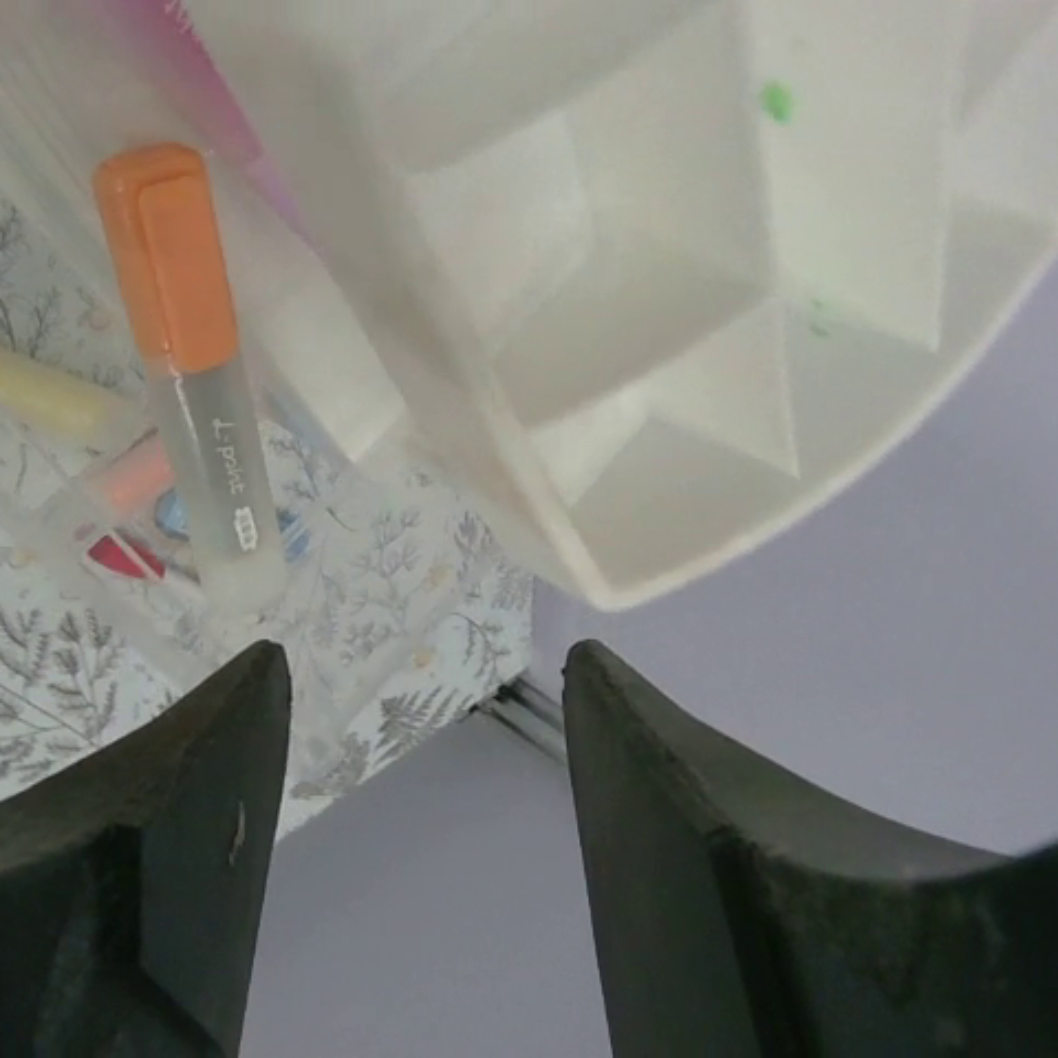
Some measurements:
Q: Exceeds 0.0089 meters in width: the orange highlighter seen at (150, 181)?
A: Yes
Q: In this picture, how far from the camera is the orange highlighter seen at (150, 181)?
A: 188 millimeters
